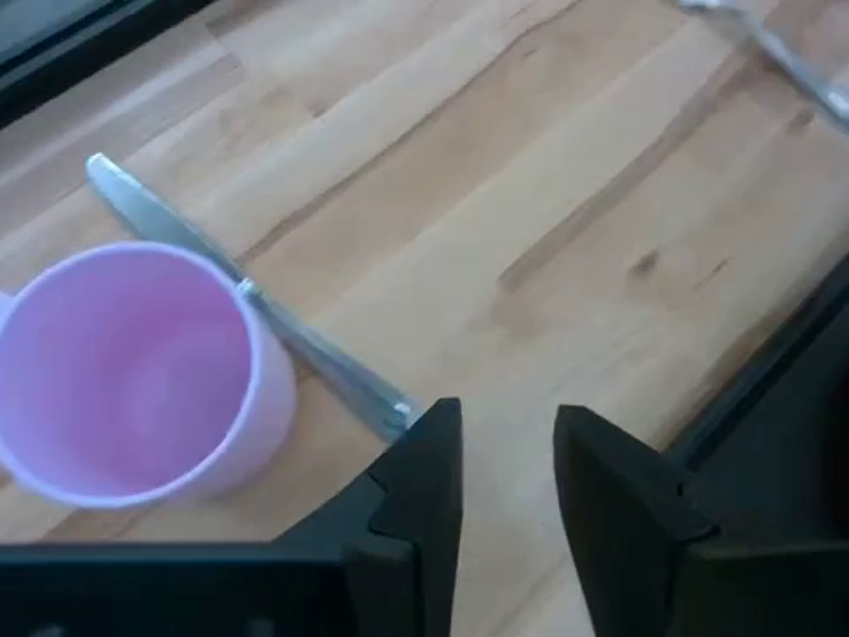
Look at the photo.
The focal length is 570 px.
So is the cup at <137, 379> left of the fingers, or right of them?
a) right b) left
b) left
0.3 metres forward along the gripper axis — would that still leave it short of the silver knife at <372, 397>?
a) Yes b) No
b) No
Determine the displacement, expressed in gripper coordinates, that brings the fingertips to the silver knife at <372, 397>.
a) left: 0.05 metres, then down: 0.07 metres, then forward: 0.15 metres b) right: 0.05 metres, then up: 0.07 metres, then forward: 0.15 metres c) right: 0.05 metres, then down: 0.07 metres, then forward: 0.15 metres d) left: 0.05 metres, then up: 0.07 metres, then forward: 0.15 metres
a) left: 0.05 metres, then down: 0.07 metres, then forward: 0.15 metres
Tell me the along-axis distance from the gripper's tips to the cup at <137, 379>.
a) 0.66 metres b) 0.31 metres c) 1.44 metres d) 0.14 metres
d) 0.14 metres
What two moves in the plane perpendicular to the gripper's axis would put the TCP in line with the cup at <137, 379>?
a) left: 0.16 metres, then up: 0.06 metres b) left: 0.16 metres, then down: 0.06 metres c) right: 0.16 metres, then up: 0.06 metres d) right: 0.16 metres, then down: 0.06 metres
b) left: 0.16 metres, then down: 0.06 metres
